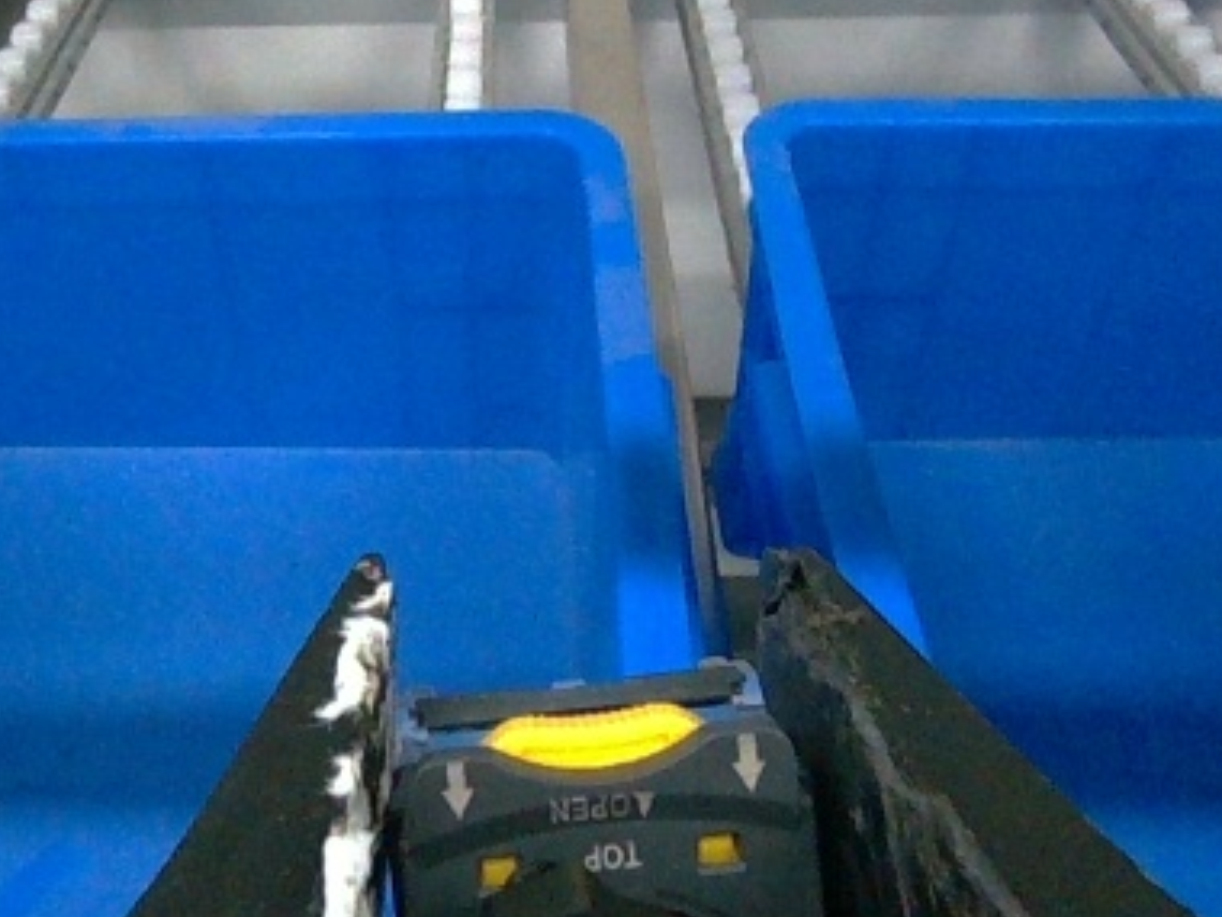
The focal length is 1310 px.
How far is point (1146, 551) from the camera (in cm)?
49.6
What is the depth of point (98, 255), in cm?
47.1
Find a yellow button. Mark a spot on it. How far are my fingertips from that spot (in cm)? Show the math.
Where the fingertips would meet: pixel (587, 605), depth ≈ 10.0 cm
Yellow button: pixel (612, 738), depth ≈ 8.6 cm
Ahead = object depth − fingertip depth = 8.6 − 10.0 = -1.4 cm
Right of the fingertips ≈ 0.0 cm
Down from the fingertips ≈ 0.6 cm
Distance = √(ahead² + right² + down²) = √((-1.4)² + 0.0² + 0.6²) = 1.5 cm
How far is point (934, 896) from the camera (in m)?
0.071
